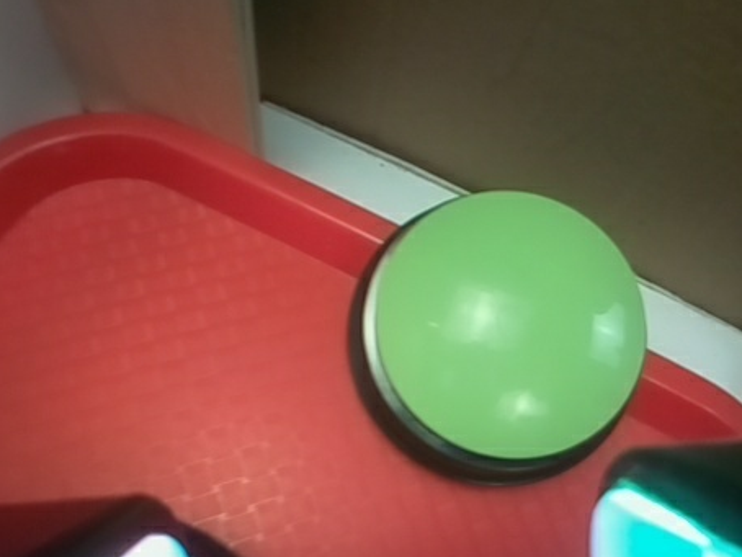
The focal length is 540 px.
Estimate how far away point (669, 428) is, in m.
0.182
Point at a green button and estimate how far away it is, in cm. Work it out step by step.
Pixel: (505, 304)
Endpoints: (410, 226), (608, 424)
Size in pixels = √((608 - 410)² + (424 - 226)²) = 280 px
Real size ≈ 7.4 cm
Distance from the camera = focal length · real size / size in pixels = 540 · 7.4 / 280 = 14.3 cm
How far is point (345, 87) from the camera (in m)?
0.204
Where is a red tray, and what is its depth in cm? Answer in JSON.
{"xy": [128, 289], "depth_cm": 17.6}
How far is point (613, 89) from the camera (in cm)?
16.2
